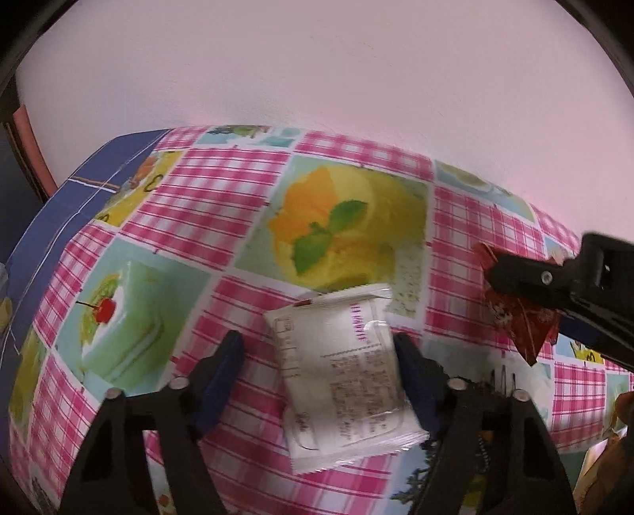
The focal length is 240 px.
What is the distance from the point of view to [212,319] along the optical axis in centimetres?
12.7

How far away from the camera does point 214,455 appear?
8.6 centimetres

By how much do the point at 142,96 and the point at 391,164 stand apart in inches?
15.28

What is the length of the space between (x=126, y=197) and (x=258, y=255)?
0.180 meters

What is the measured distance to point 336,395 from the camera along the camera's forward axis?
94 mm

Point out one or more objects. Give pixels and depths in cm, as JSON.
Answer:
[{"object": "white snack packet", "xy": [345, 376], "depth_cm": 9.7}, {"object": "plain pale wall", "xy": [317, 71], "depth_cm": 17.5}]

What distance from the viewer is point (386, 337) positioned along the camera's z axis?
0.344 ft

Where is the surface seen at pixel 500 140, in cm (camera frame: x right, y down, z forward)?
(17.7, -12.5, 15.6)

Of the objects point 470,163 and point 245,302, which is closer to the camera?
point 245,302

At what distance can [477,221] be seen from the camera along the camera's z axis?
16.1 centimetres

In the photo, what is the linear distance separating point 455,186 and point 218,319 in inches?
8.27

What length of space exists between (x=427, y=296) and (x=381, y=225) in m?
0.057

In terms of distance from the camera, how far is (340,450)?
0.085m

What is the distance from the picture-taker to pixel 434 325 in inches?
4.93

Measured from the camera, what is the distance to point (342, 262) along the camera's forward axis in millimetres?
146

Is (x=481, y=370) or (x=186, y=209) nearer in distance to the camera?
(x=481, y=370)

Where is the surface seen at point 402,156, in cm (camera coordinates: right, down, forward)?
(8.0, -10.6, 19.6)

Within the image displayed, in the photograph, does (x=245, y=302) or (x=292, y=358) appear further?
(x=245, y=302)
